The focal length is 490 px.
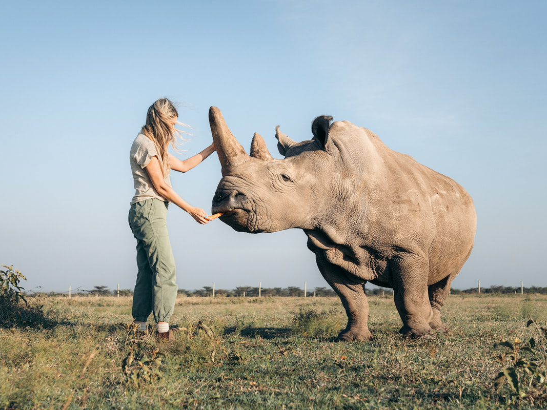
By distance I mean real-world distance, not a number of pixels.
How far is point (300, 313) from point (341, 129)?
250 cm

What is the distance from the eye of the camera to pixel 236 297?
21217mm

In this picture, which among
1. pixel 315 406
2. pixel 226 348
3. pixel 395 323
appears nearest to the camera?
pixel 315 406

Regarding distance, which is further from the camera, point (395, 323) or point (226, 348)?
point (395, 323)

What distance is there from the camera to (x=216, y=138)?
4.54m

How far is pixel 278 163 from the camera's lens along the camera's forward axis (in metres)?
4.77

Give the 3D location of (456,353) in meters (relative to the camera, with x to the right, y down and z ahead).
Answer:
(1.57, 1.28, 4.16)

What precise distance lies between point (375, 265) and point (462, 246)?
1639mm

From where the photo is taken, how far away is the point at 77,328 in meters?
5.59

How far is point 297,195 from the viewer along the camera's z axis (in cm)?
480

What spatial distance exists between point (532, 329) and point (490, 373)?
361 centimetres

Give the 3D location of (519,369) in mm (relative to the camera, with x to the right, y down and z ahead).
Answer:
(1609, 1080, 3161)

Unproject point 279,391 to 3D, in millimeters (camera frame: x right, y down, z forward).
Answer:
(38, 1124, 2935)

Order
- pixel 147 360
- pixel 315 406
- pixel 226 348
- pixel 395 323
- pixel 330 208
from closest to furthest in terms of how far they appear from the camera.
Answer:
pixel 315 406 < pixel 147 360 < pixel 226 348 < pixel 330 208 < pixel 395 323

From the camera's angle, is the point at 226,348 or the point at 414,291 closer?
the point at 226,348

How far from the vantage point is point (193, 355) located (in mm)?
3802

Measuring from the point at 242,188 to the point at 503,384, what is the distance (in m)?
2.57

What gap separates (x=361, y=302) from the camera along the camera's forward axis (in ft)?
18.3

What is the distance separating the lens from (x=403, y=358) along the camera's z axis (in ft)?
12.4

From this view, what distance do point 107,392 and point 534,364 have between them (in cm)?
246

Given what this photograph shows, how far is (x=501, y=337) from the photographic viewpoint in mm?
5144

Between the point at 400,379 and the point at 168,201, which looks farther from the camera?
the point at 168,201

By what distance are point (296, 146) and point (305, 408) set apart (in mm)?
3388
